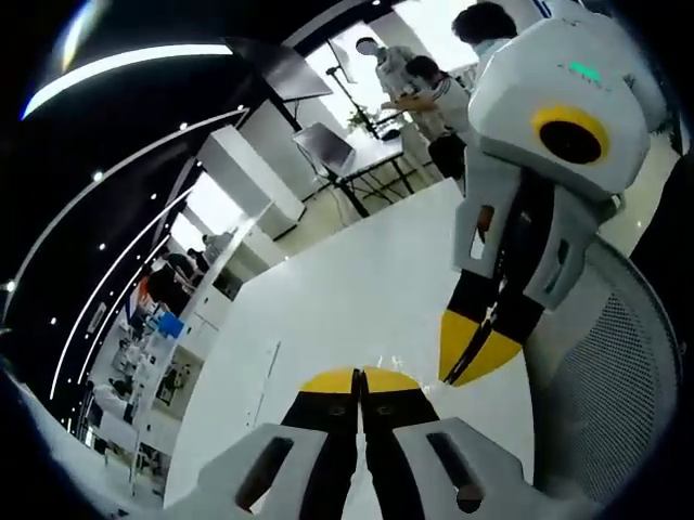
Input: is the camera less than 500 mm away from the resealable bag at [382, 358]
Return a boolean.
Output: true
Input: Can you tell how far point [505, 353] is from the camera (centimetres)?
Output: about 9.7 cm
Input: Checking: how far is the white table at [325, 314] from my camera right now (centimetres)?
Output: about 36.3 cm
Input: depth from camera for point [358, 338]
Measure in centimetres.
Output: about 32.0 cm
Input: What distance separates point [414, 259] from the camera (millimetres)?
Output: about 380 mm
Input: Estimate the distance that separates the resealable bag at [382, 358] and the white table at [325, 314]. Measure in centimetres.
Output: about 12.0 cm
